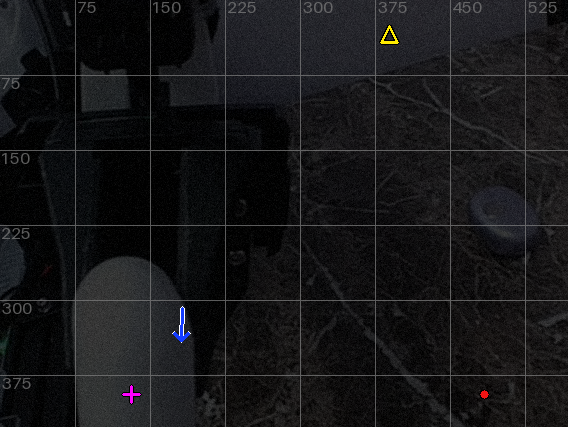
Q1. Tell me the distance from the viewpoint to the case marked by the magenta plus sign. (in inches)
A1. 3.5 inches.

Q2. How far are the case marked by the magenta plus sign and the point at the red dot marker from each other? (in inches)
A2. 9.4 inches.

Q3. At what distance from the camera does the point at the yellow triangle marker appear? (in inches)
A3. 26.2 inches.

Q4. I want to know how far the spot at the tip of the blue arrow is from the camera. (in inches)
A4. 3.8 inches.

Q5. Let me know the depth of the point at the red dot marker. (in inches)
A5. 10.4 inches.

